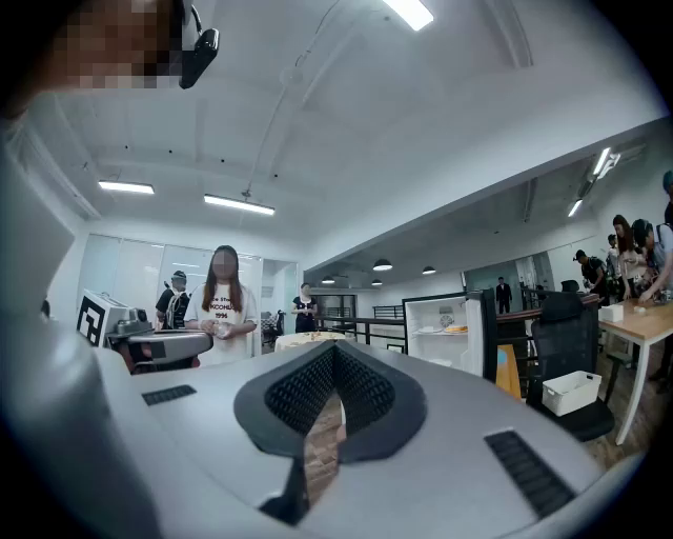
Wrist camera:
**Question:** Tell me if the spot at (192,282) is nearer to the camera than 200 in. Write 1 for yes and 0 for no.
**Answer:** 1

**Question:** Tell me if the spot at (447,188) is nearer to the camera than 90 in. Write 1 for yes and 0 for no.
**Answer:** 1

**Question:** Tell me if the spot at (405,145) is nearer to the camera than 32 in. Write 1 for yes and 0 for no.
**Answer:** 0

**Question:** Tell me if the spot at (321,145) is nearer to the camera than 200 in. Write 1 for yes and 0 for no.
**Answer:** 1

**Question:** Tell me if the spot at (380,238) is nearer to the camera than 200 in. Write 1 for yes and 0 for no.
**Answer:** 1

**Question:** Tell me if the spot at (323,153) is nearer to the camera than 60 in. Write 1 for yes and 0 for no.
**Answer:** 0

